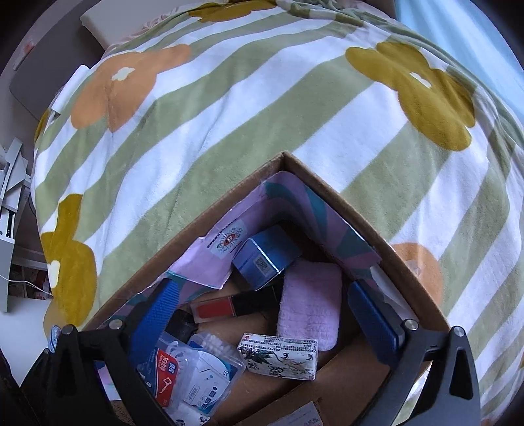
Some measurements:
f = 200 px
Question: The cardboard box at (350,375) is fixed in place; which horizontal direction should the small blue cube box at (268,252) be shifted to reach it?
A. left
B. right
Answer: B

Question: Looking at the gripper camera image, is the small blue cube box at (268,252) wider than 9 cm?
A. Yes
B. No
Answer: B

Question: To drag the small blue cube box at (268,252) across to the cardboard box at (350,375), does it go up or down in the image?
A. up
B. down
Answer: B

